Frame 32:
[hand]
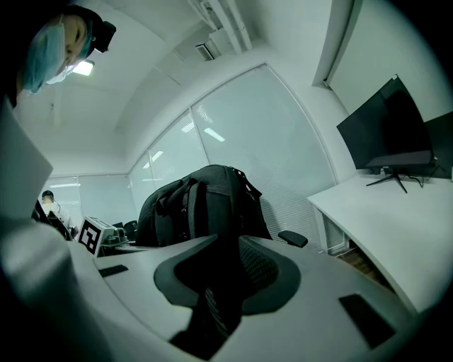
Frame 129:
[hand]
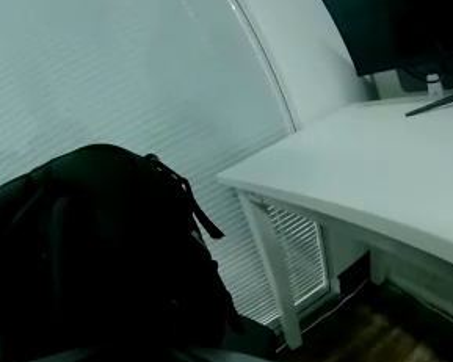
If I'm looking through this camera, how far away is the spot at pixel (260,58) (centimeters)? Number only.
81.4
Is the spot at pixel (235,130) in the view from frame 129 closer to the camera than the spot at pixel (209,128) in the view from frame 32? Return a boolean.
True
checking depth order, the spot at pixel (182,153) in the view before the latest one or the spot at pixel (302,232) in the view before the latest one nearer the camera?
spot at pixel (302,232) in the view before the latest one
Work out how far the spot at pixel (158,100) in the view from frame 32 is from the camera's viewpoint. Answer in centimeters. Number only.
160.0
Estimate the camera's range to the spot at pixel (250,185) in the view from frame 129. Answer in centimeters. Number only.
56.1
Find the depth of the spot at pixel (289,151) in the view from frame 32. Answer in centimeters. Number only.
95.2
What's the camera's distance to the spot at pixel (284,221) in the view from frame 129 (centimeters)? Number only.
93.3
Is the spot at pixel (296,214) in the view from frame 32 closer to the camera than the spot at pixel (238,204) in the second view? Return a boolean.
False
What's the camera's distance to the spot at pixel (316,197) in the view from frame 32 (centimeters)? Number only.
78.1
